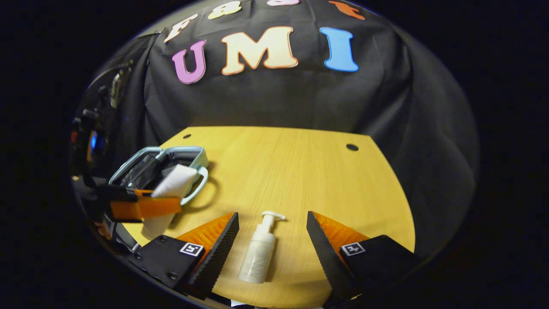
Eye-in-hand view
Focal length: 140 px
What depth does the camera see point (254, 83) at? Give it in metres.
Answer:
0.593 meters
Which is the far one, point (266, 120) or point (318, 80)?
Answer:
Point (266, 120)
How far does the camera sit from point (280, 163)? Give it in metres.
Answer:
0.471 meters
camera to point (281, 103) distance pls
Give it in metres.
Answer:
0.644 meters
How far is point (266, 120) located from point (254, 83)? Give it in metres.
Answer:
0.241 meters
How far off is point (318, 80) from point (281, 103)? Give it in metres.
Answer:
0.230 meters
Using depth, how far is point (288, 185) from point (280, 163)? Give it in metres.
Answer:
0.112 meters
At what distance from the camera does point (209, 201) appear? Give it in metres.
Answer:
0.342 meters
